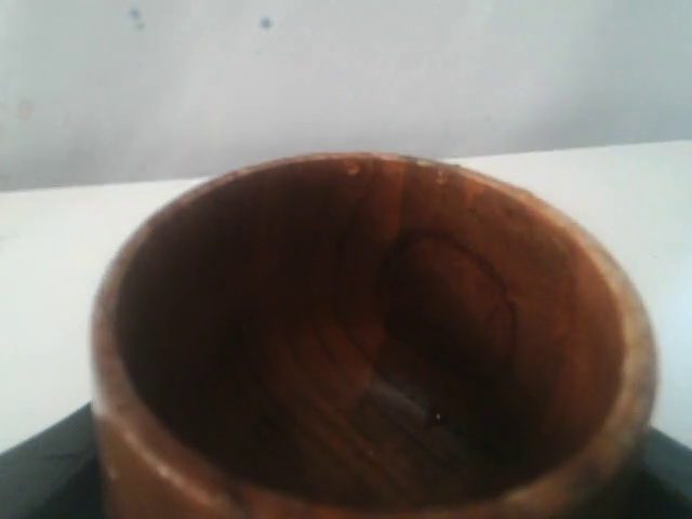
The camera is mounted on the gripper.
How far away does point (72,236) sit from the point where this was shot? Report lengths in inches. 11.8 inches
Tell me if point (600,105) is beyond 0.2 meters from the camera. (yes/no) yes
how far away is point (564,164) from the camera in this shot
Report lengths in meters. 0.446 meters
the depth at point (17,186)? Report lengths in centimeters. 33.3 centimeters
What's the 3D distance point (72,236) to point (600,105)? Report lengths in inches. 16.9 inches
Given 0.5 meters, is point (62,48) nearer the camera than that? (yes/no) yes
